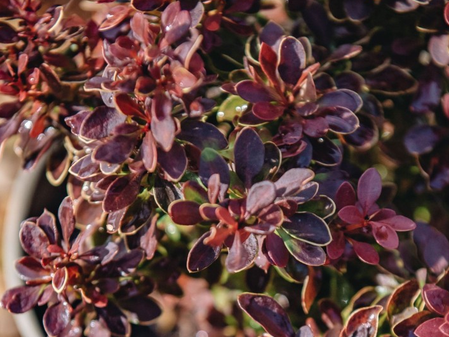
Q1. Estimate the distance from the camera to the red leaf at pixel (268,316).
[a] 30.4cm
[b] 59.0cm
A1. [a]

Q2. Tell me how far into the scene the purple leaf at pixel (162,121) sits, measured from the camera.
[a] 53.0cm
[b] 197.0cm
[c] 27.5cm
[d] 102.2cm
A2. [c]

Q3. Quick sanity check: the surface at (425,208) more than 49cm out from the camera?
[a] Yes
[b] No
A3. [b]

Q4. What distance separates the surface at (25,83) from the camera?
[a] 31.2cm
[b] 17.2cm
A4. [a]

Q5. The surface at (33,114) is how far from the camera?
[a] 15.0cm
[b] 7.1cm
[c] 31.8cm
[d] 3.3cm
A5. [c]

